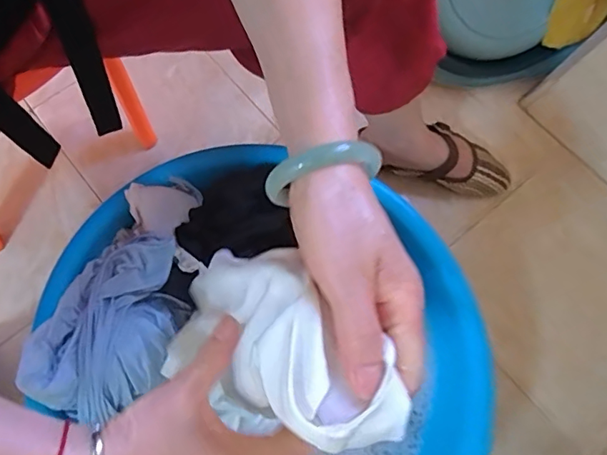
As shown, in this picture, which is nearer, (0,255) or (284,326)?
(284,326)

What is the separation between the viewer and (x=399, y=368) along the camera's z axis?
10.11 inches

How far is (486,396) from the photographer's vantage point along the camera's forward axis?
1.868 feet

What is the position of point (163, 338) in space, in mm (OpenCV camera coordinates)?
(-156, 121, 550)

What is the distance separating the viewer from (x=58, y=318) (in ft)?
1.738

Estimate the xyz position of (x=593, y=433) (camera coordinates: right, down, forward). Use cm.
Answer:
(37.1, 26.9, 76.3)

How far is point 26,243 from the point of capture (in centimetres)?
72.2

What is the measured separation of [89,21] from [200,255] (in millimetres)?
267

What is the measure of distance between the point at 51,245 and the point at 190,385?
51.3 centimetres

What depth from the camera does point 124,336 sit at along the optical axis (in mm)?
527

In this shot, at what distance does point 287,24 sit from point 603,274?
0.718m

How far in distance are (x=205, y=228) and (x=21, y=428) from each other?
0.996ft

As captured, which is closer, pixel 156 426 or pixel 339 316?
pixel 339 316

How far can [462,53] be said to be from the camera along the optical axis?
0.855 m

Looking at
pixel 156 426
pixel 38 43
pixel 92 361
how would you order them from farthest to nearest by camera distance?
1. pixel 92 361
2. pixel 38 43
3. pixel 156 426

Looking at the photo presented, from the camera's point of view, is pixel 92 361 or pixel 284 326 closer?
pixel 284 326

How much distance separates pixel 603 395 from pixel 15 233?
0.870m

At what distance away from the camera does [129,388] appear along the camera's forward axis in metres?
0.526

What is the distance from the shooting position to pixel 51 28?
1.383ft

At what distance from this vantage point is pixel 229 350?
13.37 inches

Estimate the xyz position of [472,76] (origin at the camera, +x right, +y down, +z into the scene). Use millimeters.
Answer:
(268, -248, 871)

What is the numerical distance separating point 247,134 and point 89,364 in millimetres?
456

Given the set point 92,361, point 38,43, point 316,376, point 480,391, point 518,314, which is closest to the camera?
point 316,376
